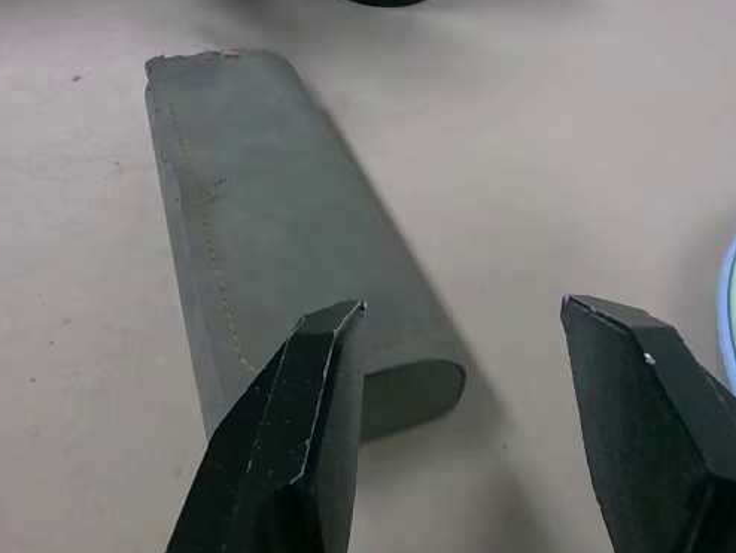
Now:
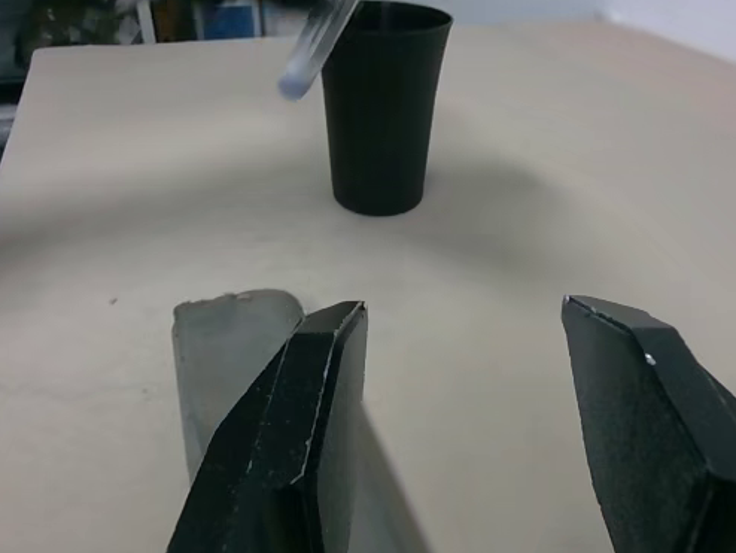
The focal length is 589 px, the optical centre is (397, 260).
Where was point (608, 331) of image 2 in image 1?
on the gripper
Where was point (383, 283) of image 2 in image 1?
[392, 67]
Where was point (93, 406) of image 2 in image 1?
[53, 177]
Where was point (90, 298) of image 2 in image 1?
[46, 71]
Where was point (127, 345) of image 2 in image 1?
[92, 118]
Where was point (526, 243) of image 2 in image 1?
[555, 37]
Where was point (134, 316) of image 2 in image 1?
[100, 90]
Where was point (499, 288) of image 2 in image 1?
[525, 78]
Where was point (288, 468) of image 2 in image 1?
on the gripper
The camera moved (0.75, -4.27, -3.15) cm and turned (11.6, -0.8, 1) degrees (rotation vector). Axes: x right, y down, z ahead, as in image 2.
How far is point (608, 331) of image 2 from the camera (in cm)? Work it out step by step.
Same point in image 1: it moves with the camera, so can't triangulate
Estimated depth ≈ 8.2 cm
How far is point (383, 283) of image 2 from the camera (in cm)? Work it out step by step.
Same point in image 1: (392, 67)
Lens distortion: small
With the camera's turn undone = (392, 67) rotated by (-11.6, 0.8, -1) degrees = (398, 192)
Shift in y = 192 − 283 = -91 px
Pixels from centre = 192 − 260 = -68 px
Depth = (focal length × move down − pixels from centre × move ahead) ÷ shift = (589 × (-4.27) − (-68) × (-3.15)) ÷ (-91) = (-2515.03 − 214.2) ÷ (-91) = -2729.23 ÷ (-91) = 30.0 cm
